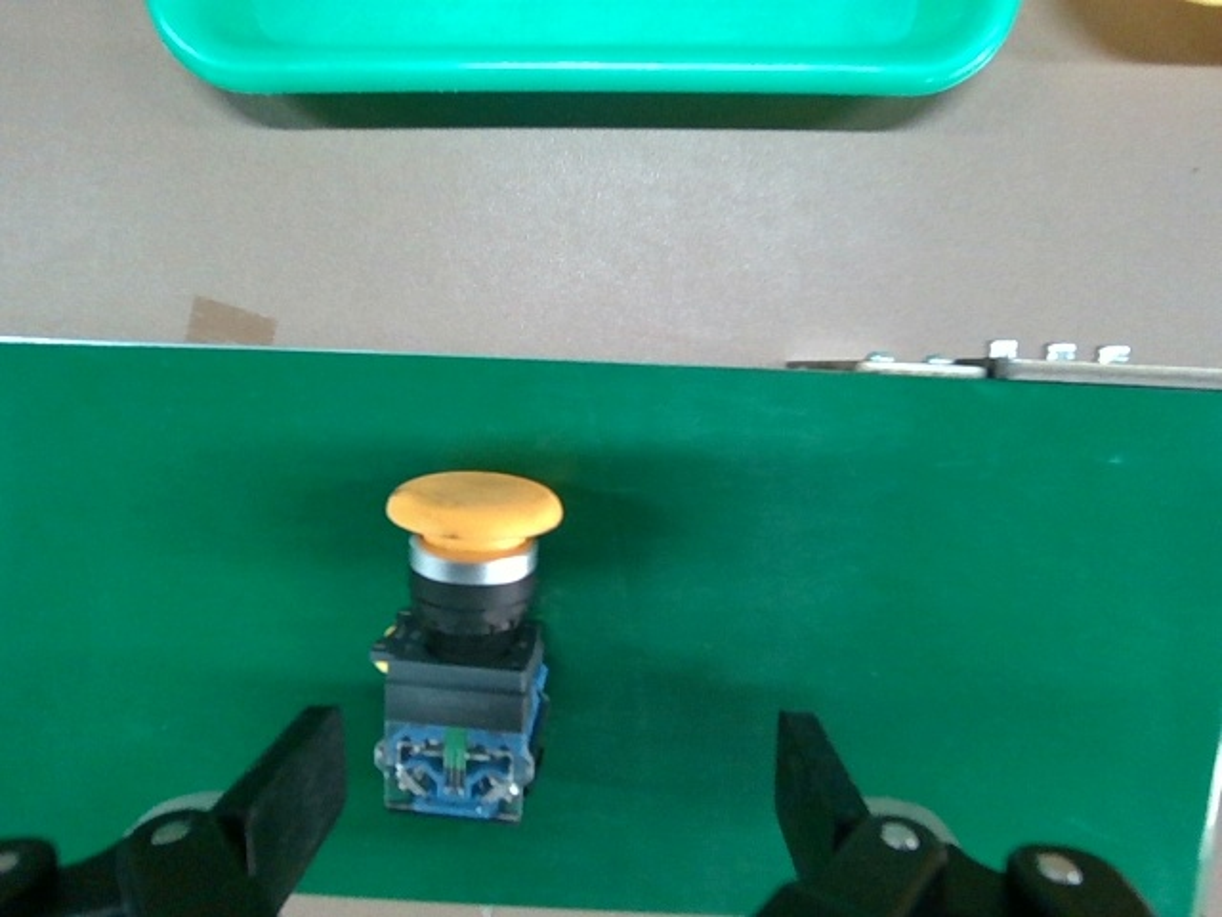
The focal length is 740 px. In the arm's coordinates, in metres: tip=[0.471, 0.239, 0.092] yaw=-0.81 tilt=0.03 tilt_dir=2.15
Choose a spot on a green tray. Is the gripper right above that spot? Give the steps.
Green tray: at (249, 46)
Going straight down, the gripper lands at: (575, 682)
Offset right in the image: about -0.099 m
Offset up in the image: about 0.179 m
Image right, in the arm's axes = (cos(yaw), sin(yaw)) = (cos(-0.81), sin(-0.81)) = (0.689, -0.724)
Image up, in the arm's axes = (-sin(yaw), cos(yaw)) = (0.724, 0.689)
Move = offset right * image right + offset up * image up = -0.099 * (0.689, -0.724) + 0.179 * (0.724, 0.689) = (0.061, 0.195) m
Goal = tip + move = (0.471, 0.239) + (0.061, 0.195) = (0.532, 0.434) m
Distance to move = sqrt(0.061^2 + 0.195^2) = 0.204 m
Lined up (within 0.02 m)? 0.204 >= 0.02, so no
